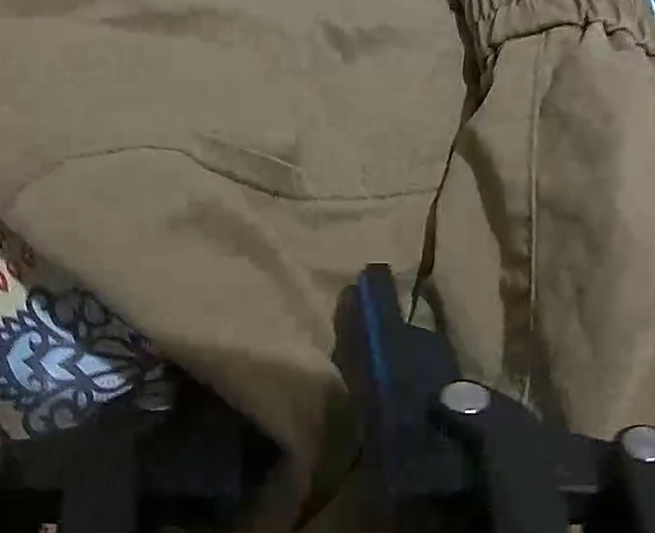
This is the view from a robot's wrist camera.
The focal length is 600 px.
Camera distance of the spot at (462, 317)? 12.3 cm
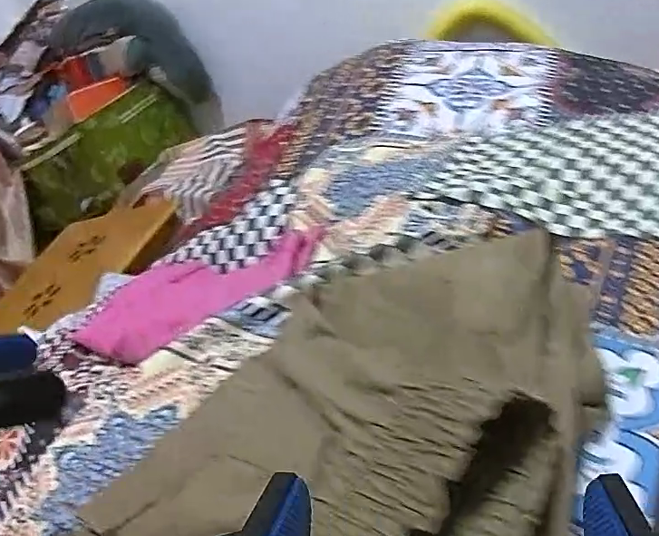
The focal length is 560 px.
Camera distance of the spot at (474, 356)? 28.7 cm
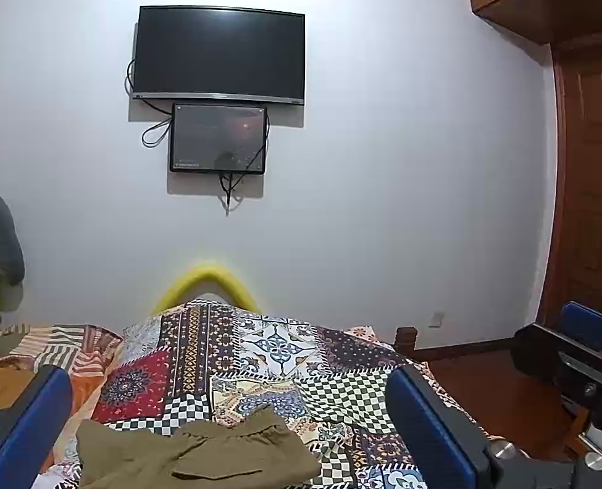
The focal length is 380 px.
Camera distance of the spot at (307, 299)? 177.5 cm
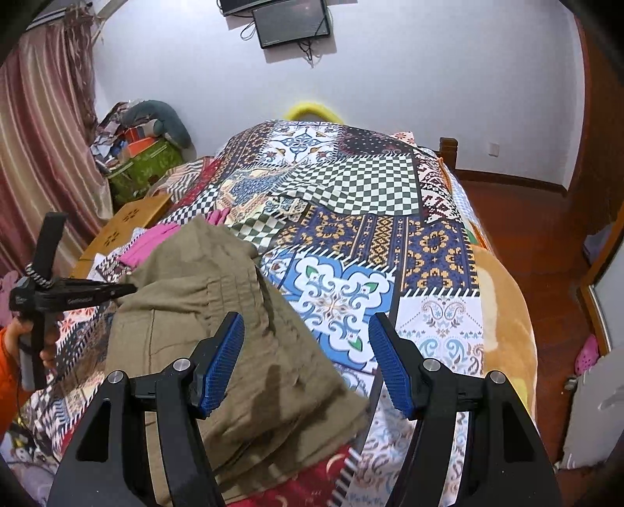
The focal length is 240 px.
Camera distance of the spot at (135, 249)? 44.3 cm
